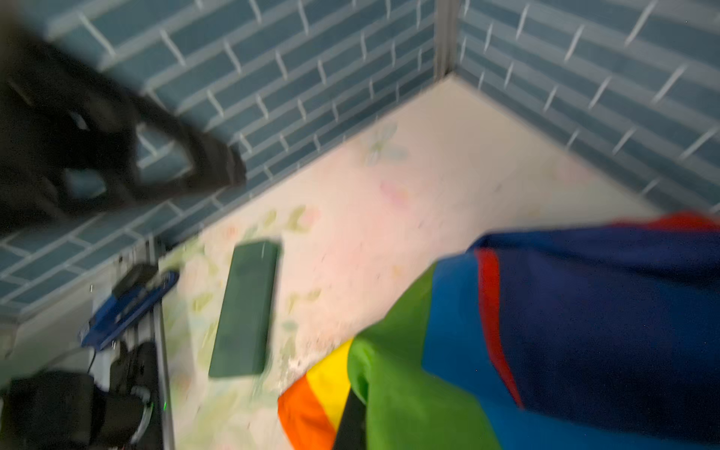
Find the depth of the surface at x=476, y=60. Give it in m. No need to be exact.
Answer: 0.51
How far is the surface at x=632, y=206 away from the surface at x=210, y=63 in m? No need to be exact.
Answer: 0.64
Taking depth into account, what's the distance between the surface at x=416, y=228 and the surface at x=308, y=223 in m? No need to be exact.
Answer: 0.19
